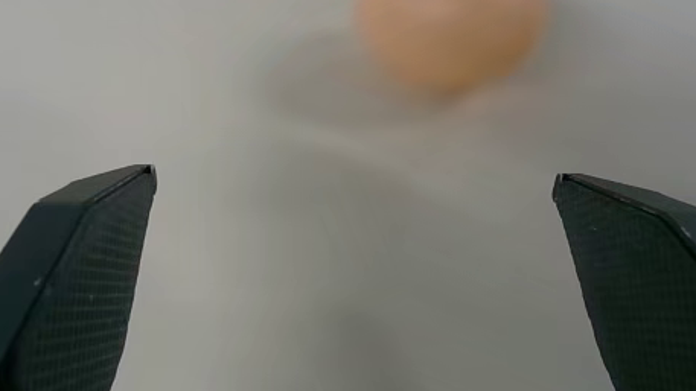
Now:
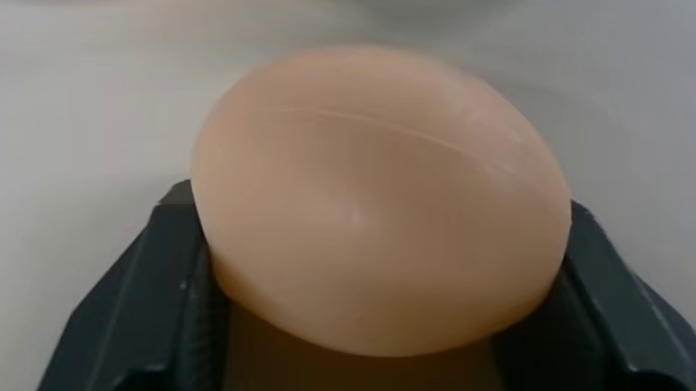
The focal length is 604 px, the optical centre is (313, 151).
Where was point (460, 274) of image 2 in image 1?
[459, 12]
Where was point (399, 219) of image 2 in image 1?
out of view
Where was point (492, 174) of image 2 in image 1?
out of view
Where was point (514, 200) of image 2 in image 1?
out of view
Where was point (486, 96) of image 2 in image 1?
out of view
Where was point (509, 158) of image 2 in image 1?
out of view
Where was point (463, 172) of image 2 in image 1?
out of view
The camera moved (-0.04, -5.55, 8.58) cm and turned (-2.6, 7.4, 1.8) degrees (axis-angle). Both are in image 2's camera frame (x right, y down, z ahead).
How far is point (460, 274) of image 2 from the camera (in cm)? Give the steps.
Match in image 1: (459, 12)
Lens distortion: small
Without the rotation = (459, 12) rotated by (2.6, -7.4, -1.8) degrees = (375, -17)
Shift in y = -17 - 274 = -291 px
Pixels from centre = -17 - 151 = -168 px
Depth = (focal length * move down - pixels from centre * move ahead) / shift = (604 * (-5.55) - (-168) * 8.58) / (-291) = (-3352.2 - (-1441.44)) / (-291) = -1910.76 / (-291) = 6.6 cm
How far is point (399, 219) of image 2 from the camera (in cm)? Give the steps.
Match in image 1: out of view, so can't triangulate
Depth by eye ≈ 6.6 cm
